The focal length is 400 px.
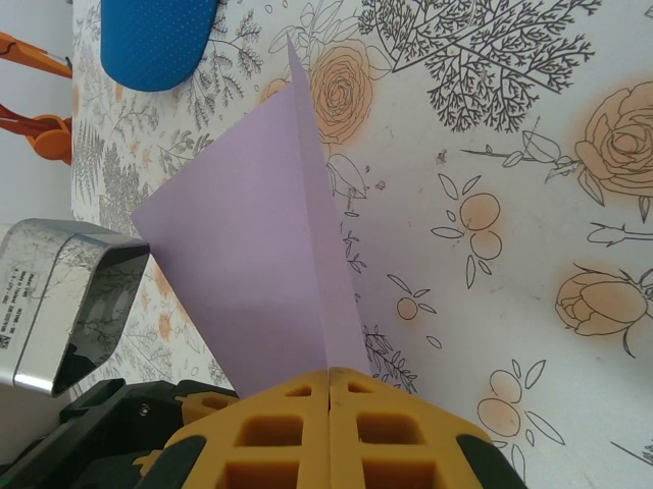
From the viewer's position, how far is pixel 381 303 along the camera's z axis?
0.150 metres

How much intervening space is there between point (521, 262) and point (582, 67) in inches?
2.04

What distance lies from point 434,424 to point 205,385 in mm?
129

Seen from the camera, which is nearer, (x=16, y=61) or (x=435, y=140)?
(x=435, y=140)

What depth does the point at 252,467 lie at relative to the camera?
2.34 inches

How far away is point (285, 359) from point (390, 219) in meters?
0.061

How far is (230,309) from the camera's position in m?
0.127

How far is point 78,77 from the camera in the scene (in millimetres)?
481

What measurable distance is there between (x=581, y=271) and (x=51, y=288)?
13.1 cm

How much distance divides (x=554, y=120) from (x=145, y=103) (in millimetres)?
308

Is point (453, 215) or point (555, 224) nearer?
point (555, 224)

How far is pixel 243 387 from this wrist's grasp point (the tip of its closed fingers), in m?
0.053

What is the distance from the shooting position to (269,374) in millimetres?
128

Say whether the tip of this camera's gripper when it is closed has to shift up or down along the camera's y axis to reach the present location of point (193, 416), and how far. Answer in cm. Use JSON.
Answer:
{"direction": "down", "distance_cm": 3.0}

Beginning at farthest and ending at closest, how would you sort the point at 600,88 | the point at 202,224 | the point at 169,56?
the point at 169,56 → the point at 202,224 → the point at 600,88

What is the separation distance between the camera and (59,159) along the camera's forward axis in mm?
568

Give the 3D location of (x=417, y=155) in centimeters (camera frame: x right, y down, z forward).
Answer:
(3.0, -3.0, 13.6)

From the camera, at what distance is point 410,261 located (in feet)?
0.458

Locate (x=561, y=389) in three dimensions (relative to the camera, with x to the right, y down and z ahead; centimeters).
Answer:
(6.2, 3.9, 10.6)

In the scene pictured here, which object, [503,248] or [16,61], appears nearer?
[503,248]

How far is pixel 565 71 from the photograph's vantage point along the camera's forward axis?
0.335 ft

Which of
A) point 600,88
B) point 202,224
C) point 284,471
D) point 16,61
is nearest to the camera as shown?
point 284,471

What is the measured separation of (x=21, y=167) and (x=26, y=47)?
0.155 metres

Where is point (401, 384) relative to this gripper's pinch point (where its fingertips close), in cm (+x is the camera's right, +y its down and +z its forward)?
(2.6, 1.7, 5.1)

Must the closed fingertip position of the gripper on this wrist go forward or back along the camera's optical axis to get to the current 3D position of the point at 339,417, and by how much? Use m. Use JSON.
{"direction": "back", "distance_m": 0.024}

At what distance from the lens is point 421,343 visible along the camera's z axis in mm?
138

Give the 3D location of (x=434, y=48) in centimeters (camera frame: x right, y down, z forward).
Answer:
(3.5, -6.3, 13.0)
